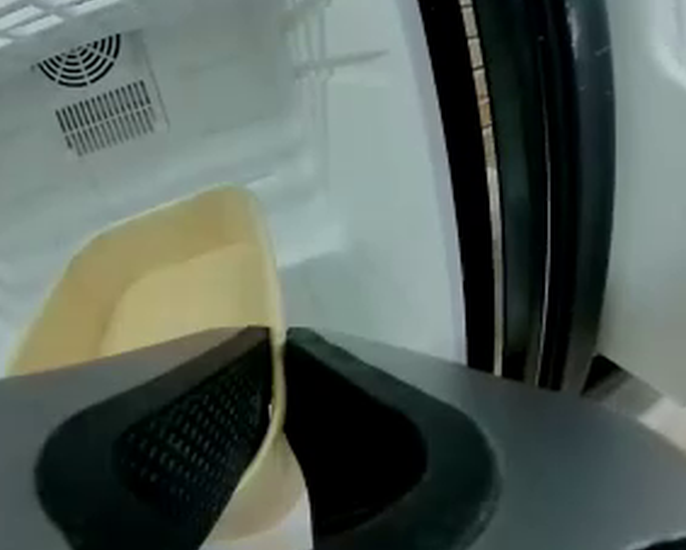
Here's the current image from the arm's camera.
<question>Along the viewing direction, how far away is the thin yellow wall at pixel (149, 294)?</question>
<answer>Estimated at 0.194 meters.</answer>
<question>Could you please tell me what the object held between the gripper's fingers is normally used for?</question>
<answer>Holding or storing things</answer>
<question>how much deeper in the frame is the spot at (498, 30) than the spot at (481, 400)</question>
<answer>The gap is 0.020 meters.</answer>
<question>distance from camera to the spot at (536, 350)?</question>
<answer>0.178 meters or so.</answer>
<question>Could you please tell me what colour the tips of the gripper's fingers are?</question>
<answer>Black</answer>
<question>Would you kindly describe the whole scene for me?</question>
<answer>A gripper with two black-tipped fingers is pinching the rim of a pale yellow, open container. Behind it is the white interior of what looks like a fridge or freezer, with vent slots on the back wall. A dark door edge stands open on the right.</answer>
